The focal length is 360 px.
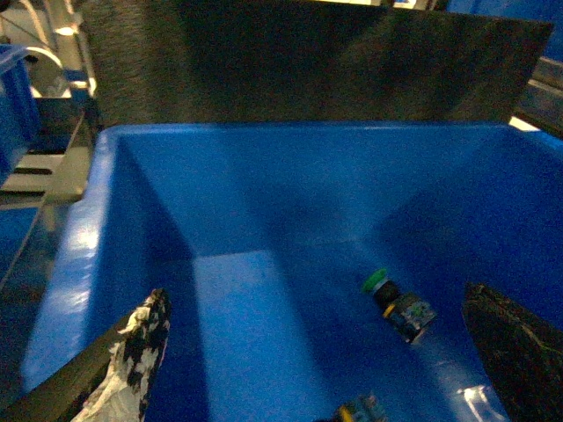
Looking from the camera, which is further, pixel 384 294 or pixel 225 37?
pixel 384 294

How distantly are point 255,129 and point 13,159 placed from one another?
46.4cm

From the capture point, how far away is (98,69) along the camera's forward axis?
0.290 m

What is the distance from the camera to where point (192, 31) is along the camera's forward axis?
29.2 centimetres

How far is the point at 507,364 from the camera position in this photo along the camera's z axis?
3.30 inches

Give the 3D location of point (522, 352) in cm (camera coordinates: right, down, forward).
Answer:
(5.2, 3.0, 7.9)

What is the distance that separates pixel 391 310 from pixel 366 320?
0.030 m

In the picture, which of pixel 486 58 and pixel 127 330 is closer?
pixel 127 330

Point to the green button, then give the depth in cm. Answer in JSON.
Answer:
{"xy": [398, 304], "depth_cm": 36.8}

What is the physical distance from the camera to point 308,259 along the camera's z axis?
0.443 metres

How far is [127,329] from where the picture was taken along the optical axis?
0.257 feet

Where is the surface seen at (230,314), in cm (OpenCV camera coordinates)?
(-6.3, 9.9, 37.0)

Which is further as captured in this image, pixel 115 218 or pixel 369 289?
pixel 369 289

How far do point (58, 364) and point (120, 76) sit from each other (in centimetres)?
24.0

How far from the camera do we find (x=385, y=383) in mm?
334

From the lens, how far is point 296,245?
0.458m

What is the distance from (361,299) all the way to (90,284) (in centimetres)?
29.9

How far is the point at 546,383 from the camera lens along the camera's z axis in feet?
0.240
